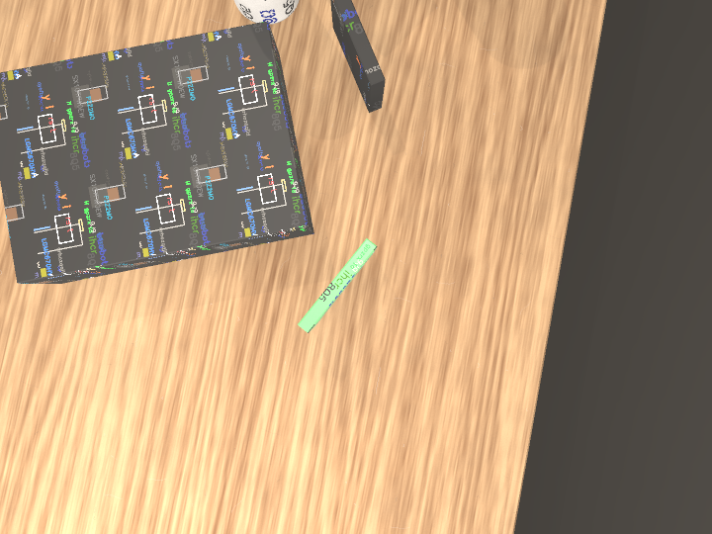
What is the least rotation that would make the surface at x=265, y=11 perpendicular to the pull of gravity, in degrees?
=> 90
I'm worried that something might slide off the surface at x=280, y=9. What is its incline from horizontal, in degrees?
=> 90
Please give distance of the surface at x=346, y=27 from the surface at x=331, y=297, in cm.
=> 18
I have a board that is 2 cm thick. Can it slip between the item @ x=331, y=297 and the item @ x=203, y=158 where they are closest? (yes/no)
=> yes
